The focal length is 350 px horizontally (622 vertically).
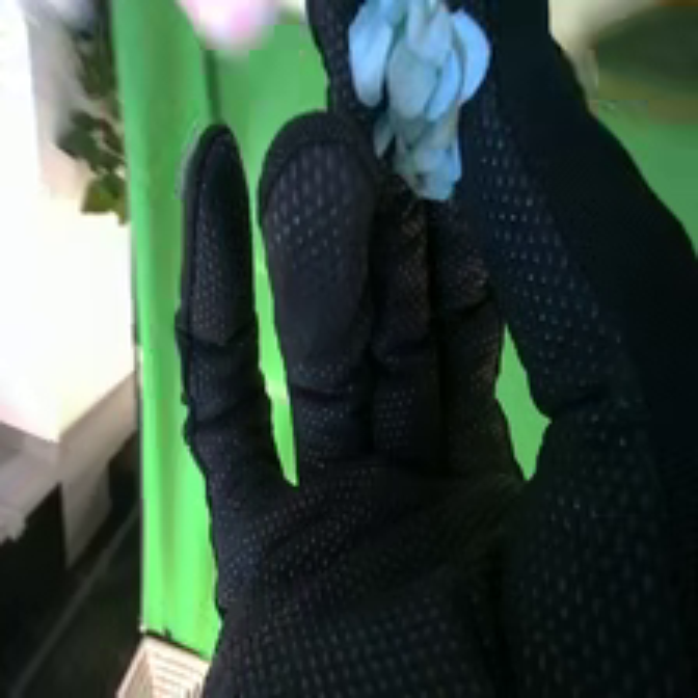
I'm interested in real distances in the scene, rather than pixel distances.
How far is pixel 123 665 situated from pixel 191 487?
2.400 meters

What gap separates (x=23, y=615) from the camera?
285.8 cm

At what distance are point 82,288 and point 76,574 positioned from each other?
1549 millimetres

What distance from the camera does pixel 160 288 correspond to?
0.908 meters

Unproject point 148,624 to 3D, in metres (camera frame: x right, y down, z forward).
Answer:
(-0.698, 0.536, 1.191)

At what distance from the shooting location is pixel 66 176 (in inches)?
108.35

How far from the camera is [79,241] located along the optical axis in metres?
2.929

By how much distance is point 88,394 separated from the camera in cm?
324.4

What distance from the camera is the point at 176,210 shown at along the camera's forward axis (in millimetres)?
864

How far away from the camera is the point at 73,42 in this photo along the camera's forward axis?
2.623 metres

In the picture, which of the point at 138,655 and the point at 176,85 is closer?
the point at 176,85

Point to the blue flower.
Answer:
(419,85)

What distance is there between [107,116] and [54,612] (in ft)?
7.916

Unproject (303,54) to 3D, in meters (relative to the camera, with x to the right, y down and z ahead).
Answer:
(-0.105, -0.355, 0.759)

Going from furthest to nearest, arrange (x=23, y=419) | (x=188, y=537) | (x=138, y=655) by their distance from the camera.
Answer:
(x=23, y=419), (x=138, y=655), (x=188, y=537)

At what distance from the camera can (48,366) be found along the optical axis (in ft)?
9.276

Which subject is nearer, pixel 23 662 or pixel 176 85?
pixel 176 85

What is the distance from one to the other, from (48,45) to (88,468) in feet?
6.868
